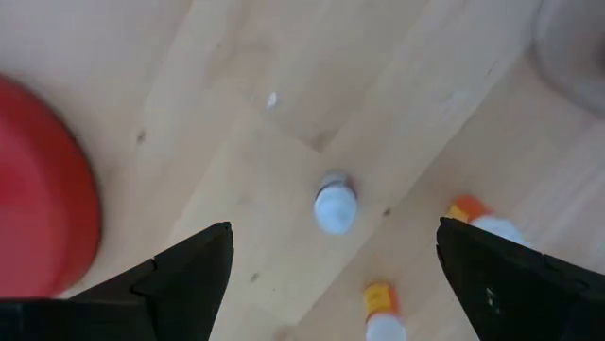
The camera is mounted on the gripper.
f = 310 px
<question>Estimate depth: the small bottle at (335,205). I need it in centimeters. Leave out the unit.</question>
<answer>12.4</answer>
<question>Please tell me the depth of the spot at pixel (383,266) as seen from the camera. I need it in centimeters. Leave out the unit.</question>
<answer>16.6</answer>
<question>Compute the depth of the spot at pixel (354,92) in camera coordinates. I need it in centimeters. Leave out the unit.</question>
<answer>14.5</answer>
